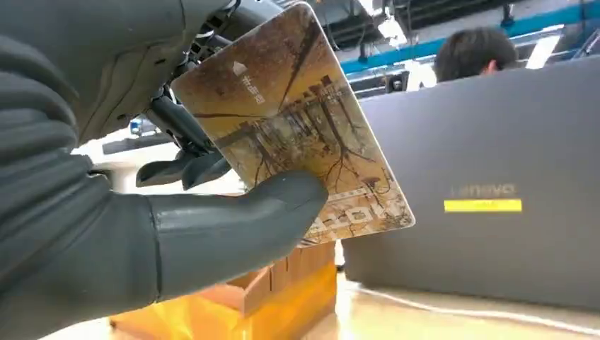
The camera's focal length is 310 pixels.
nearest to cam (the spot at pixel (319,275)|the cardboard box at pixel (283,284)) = cardboard box at pixel (283,284)
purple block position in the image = no purple block in view
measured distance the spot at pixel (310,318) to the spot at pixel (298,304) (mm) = 28
